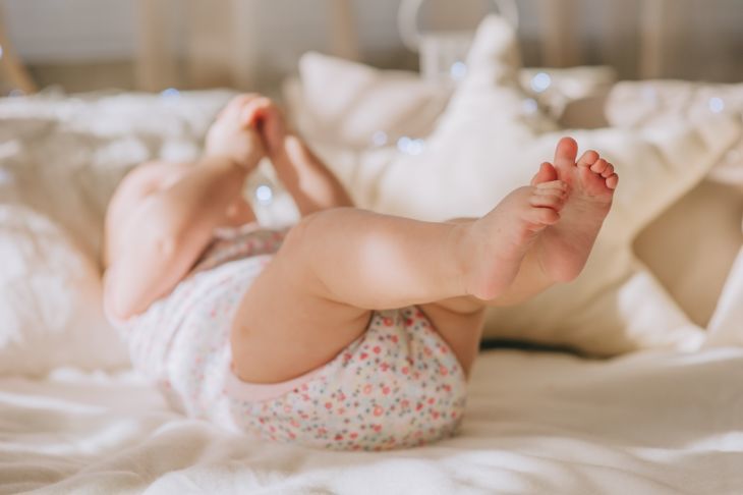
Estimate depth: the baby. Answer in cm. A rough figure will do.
113 cm.

